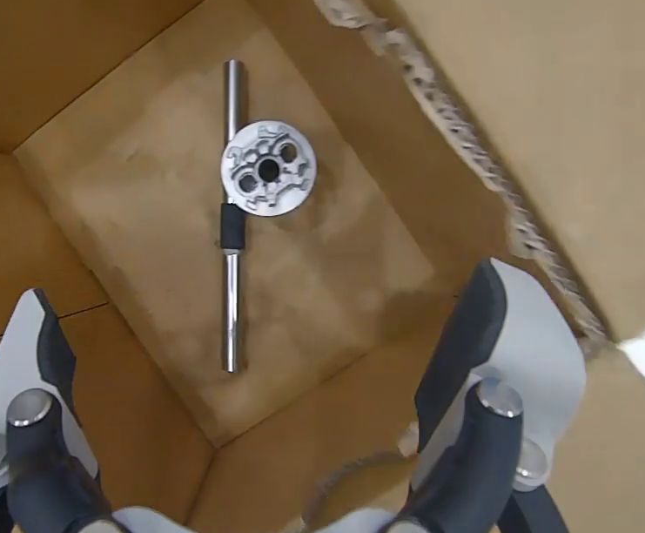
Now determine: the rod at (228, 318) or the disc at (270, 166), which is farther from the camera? the rod
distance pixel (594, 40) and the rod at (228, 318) 25.7 centimeters
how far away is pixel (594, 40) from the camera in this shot 15.5 centimeters
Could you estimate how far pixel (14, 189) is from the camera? 28.1 centimeters
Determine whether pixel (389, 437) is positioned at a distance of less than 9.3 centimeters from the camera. nope
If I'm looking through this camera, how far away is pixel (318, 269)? 32.1 centimeters
